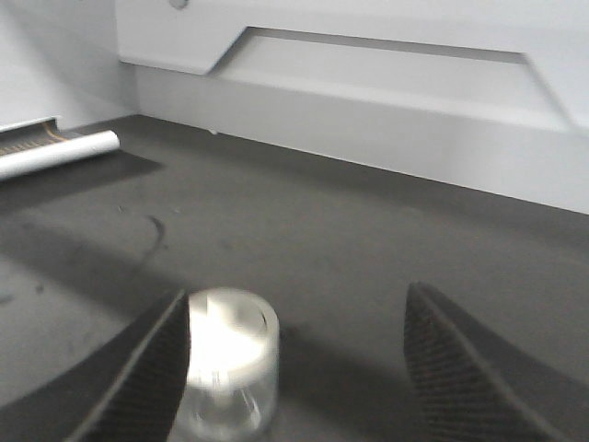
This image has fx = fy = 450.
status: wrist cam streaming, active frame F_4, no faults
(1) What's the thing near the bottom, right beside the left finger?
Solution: It's a pale, shiny cylindrical object with a rounded top edge.
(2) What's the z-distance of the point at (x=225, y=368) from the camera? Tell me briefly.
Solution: It's roughly 29.8 cm from the lens.
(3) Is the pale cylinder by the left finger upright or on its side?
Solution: Standing upright
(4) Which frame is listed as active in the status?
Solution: F_4
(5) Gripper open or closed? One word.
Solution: Open
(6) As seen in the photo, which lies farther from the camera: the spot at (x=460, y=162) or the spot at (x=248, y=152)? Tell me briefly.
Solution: That would be the spot at (x=248, y=152).
